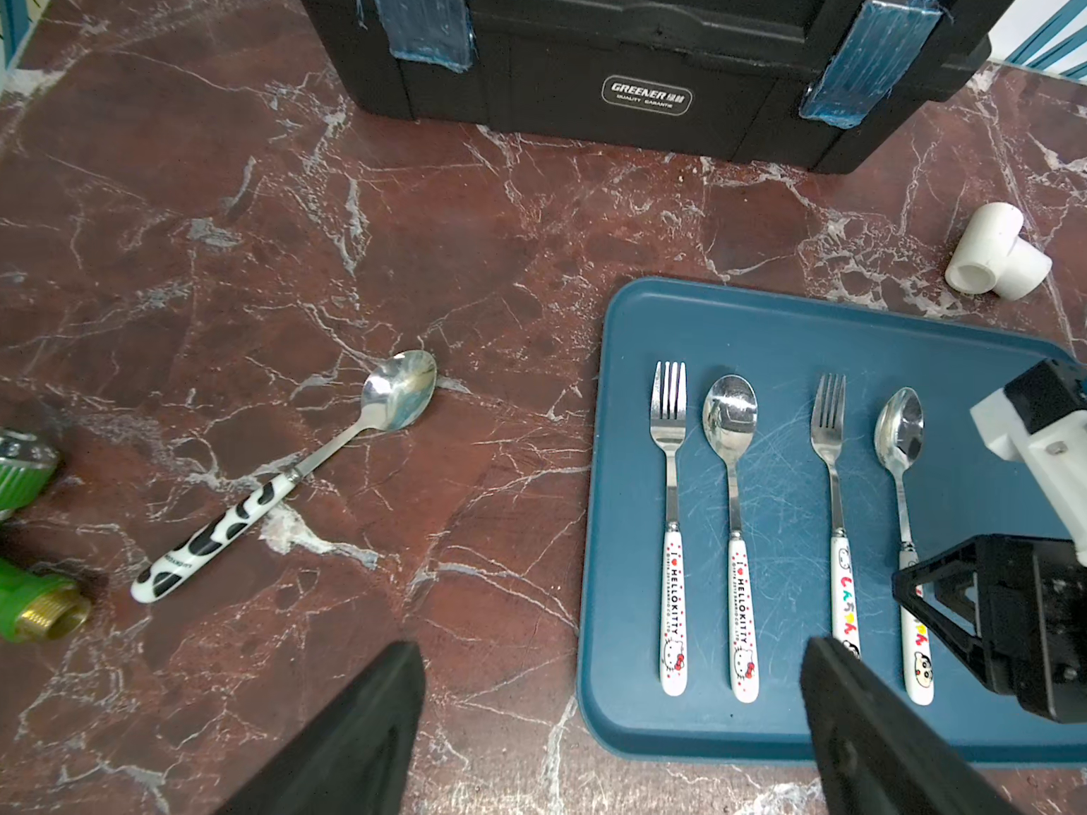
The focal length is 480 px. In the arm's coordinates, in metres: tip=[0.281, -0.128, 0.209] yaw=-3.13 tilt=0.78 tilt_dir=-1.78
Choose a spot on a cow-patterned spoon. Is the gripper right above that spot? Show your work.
Cow-patterned spoon: at (269, 497)
Going straight down, the gripper lands at: (542, 580)
Gap right in the picture: about -0.150 m
Gap up in the picture: about 0.043 m
Picture right, in the arm's axes = (cos(yaw), sin(yaw)) = (cos(-3.13), sin(-3.13)) = (-1.000, -0.012)
Picture up, in the arm's axes = (-sin(yaw), cos(yaw)) = (0.012, -1.000)
Move = gap right * picture right + gap up * picture up = -0.150 * (-1.000, -0.012) + 0.043 * (0.012, -1.000) = (0.151, -0.041) m
New position = tip + move = (0.281, -0.128) + (0.151, -0.041) = (0.432, -0.169) m
Distance to move = sqrt(0.151^2 + (-0.041)^2) = 0.156 m
Lined up (within 0.02 m)? 0.156 >= 0.02, so no
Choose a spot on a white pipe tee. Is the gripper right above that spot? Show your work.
White pipe tee: at (995, 252)
Going straight down, the gripper lands at: (542, 580)
Gap right in the picture: about 0.327 m
Gap up in the picture: about 0.215 m
Picture right, in the arm's axes = (cos(yaw), sin(yaw)) = (cos(-3.13), sin(-3.13)) = (-1.000, -0.012)
Picture up, in the arm's axes = (-sin(yaw), cos(yaw)) = (0.012, -1.000)
Move = gap right * picture right + gap up * picture up = 0.327 * (-1.000, -0.012) + 0.215 * (0.012, -1.000) = (-0.324, -0.219) m
New position = tip + move = (0.281, -0.128) + (-0.324, -0.219) = (-0.043, -0.347) m
Distance to move = sqrt((-0.324)^2 + (-0.219)^2) = 0.391 m
Lined up (within 0.02 m)? 0.391 >= 0.02, so no
